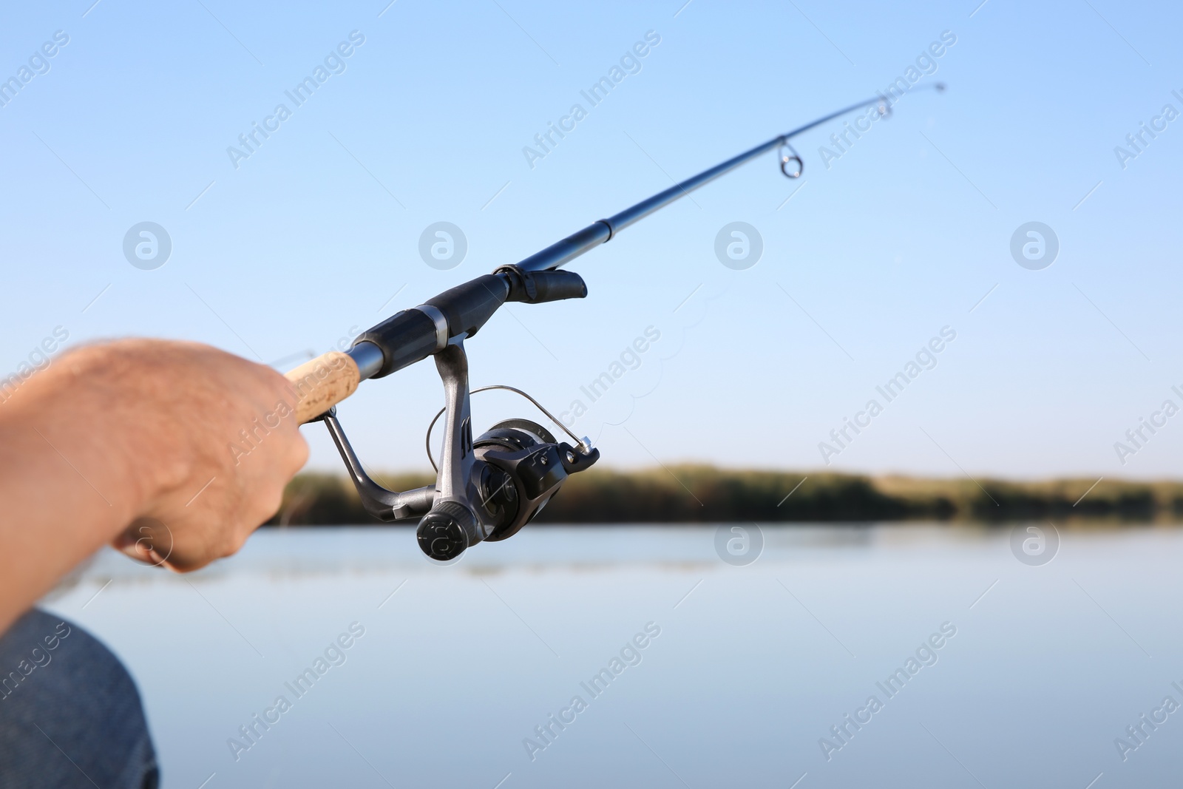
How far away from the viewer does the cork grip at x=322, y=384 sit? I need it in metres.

Approximately 0.75 metres.

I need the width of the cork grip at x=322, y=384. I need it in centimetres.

Around 3 centimetres, I'd say.

